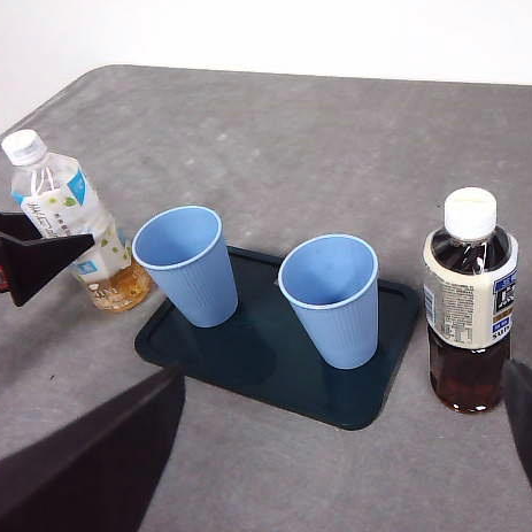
Distance from the fingertips to the tray @ (261, 356): 38.6 cm.
The approach-axis offset between the TCP and the bottle @ (52, 190) is 33.2 cm.
With respect to the gripper tips, the lateral displacement of the bottle @ (52, 190) is 24.9 cm to the left.
